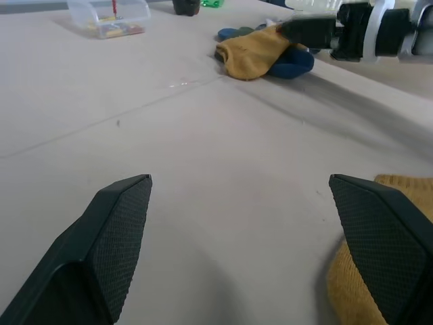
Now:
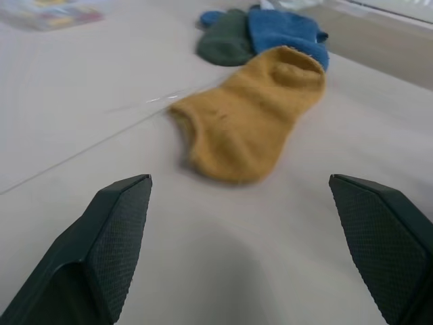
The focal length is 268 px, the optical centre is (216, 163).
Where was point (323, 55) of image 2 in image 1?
[310, 59]
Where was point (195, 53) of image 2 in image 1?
[213, 57]
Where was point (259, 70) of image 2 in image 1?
[259, 68]
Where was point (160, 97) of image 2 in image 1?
[186, 83]
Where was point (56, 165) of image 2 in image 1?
[120, 115]
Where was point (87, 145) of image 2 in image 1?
[138, 106]
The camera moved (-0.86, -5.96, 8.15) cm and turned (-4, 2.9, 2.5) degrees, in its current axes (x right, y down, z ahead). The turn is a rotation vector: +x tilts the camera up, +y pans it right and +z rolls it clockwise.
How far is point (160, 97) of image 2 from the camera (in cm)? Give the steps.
Same point in image 1: (186, 83)
Lens distortion: small
With the camera's turn undone = (186, 83) rotated by (4, -2.9, -2.5) degrees = (167, 63)
Shift in y = 63 − 97 = -34 px
Pixels from centre = 63 − 163 = -100 px
Depth = (focal length × move down − pixels from centre × move ahead) ÷ shift = (268 × (-5.96) − (-100) × 8.15) ÷ (-34) = (-1597.28 − (-815)) ÷ (-34) = -782.28 ÷ (-34) = 23.0 cm
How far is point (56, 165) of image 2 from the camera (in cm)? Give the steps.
Same point in image 1: (120, 115)
Lens distortion: small
With the camera's turn undone = (120, 115) rotated by (4, -2.9, -2.5) degrees = (100, 99)
Shift in y = 99 − 165 = -66 px
Pixels from centre = 99 − 163 = -64 px
Depth = (focal length × move down − pixels from centre × move ahead) ÷ shift = (268 × (-5.96) − (-64) × 8.15) ÷ (-66) = (-1597.28 − (-521.6)) ÷ (-66) = -1075.68 ÷ (-66) = 16.3 cm
